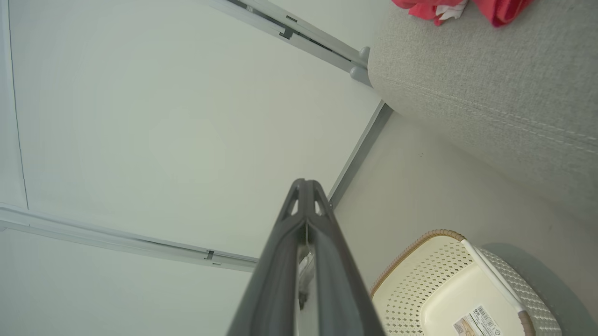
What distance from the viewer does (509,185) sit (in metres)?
0.45

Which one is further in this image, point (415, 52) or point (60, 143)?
point (60, 143)

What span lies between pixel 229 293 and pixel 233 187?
0.47m

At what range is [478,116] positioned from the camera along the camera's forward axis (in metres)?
0.22

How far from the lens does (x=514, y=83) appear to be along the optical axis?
177 millimetres

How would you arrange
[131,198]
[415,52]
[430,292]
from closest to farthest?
[415,52] → [430,292] → [131,198]

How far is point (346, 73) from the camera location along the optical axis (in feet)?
2.61

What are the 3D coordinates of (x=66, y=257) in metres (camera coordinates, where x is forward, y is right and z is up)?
(0.827, -0.883, -0.341)

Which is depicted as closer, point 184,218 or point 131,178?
point 131,178

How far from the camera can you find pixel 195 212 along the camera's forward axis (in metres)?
0.98

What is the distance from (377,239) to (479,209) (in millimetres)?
337

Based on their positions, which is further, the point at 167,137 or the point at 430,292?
the point at 167,137

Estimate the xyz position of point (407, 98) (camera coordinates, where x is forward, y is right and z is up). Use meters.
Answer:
(0.343, 0.164, 0.105)

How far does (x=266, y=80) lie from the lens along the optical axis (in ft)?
2.54

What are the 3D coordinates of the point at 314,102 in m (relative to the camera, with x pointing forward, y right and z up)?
(0.830, 0.058, 0.236)

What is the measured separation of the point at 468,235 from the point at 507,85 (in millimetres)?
432

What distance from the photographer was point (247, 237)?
1084 millimetres

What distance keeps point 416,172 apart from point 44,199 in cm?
139.2

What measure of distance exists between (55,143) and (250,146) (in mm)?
688

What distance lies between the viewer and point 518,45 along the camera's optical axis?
0.567 ft

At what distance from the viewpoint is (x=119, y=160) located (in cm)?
83.8

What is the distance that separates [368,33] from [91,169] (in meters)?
1.10

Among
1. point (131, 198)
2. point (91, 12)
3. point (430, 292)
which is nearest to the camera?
point (430, 292)
